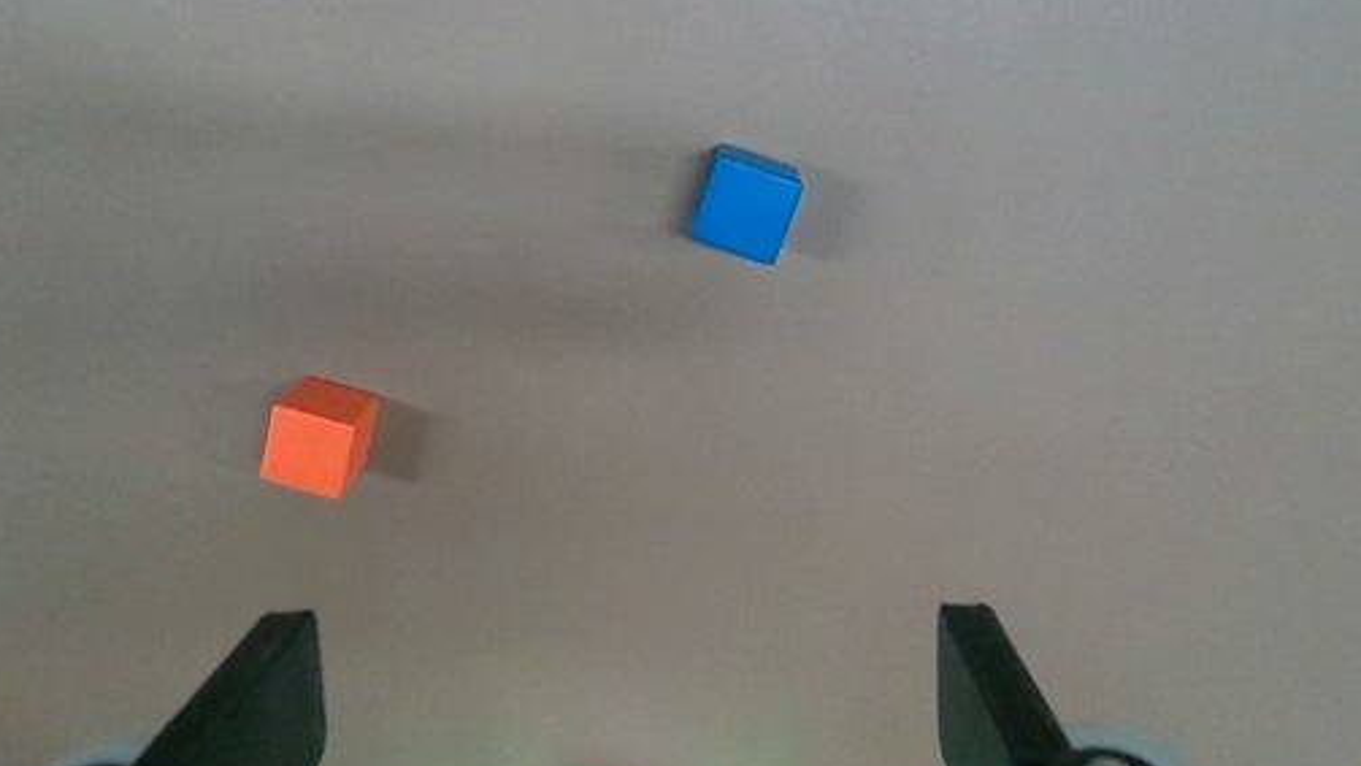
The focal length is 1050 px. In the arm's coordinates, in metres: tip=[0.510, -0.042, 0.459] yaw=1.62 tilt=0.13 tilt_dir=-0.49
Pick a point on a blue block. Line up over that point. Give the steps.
Blue block: at (750, 204)
Where the gripper would land: (722, 179)
Gap right in the image: about 0.015 m
Gap up in the image: about -0.014 m
Image right, in the arm's axes = (cos(yaw), sin(yaw)) = (cos(1.62), sin(1.62)) = (-0.049, 0.999)
Image up, in the arm's axes = (-sin(yaw), cos(yaw)) = (-0.999, -0.049)
Move = gap right * image right + gap up * image up = 0.015 * (-0.049, 0.999) + (-0.014) * (-0.999, -0.049) = (0.013, 0.016) m
Target = tip + move = (0.510, -0.042) + (0.013, 0.016) = (0.523, -0.026) m
Distance to move = sqrt(0.013^2 + 0.016^2) = 0.021 m
Lined up before moving (within 0.02 m)? 0.021 >= 0.02, so no
